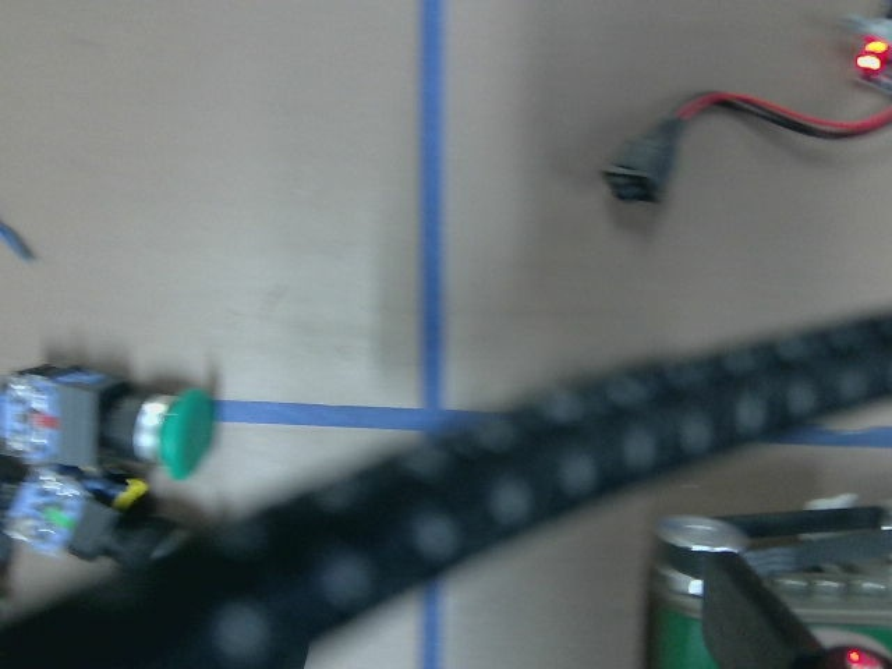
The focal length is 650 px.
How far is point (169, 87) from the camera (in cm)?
27.1
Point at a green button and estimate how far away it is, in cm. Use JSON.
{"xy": [187, 428], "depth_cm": 26.4}
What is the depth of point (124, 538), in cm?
26.8
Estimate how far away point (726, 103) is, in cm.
27.3
